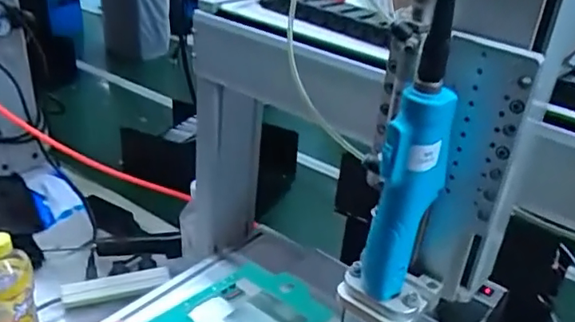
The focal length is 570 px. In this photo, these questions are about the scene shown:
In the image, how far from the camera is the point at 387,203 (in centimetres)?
39.2

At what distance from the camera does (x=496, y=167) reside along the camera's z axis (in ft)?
1.30

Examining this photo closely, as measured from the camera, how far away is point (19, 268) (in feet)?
2.53

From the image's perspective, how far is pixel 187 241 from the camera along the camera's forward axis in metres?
0.89

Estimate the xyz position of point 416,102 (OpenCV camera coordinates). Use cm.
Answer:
(8.0, -3.6, 35.0)

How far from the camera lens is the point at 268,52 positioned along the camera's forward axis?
65.5 cm

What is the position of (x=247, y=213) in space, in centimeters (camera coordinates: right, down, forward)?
(-6.2, 8.0, 86.2)

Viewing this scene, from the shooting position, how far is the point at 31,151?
1146 mm

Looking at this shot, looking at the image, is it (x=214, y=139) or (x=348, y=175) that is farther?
(x=348, y=175)

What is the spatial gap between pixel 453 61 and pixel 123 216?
0.86 meters

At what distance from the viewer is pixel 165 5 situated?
1.86 meters

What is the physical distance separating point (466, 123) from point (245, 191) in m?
0.48

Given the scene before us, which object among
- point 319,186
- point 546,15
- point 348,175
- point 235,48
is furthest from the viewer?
point 319,186

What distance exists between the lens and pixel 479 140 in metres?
0.40

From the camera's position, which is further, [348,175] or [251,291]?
[348,175]

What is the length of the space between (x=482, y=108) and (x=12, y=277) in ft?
2.17

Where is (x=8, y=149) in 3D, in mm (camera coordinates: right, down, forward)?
(-560, -23, 1135)

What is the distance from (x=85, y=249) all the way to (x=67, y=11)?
1.43m

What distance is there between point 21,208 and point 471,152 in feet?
2.83

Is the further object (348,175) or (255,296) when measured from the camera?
(348,175)

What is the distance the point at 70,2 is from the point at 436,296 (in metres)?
2.04

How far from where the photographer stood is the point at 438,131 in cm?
36.4

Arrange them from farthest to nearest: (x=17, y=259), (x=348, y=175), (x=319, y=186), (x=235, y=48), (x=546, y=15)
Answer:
(x=319, y=186) → (x=348, y=175) → (x=17, y=259) → (x=235, y=48) → (x=546, y=15)
